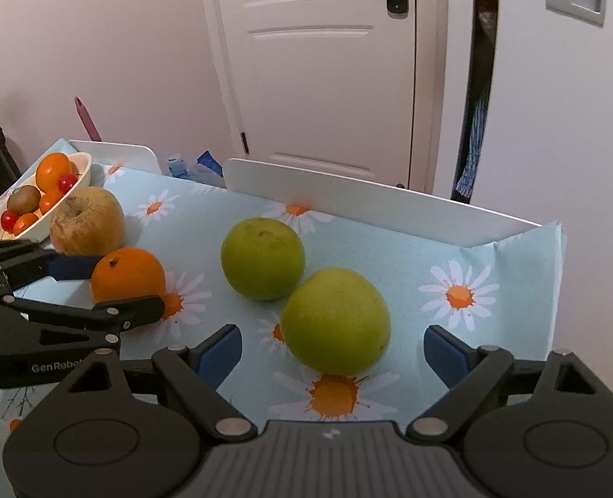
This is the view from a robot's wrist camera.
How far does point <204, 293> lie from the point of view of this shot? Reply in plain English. 229 mm or so.
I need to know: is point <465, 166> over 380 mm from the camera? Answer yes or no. no
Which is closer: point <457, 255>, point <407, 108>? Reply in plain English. Closer: point <457, 255>
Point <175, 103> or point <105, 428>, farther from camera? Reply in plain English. Point <175, 103> is further away.
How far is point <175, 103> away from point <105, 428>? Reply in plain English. Straight line: 1322 mm.
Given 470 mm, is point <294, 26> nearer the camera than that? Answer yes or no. no
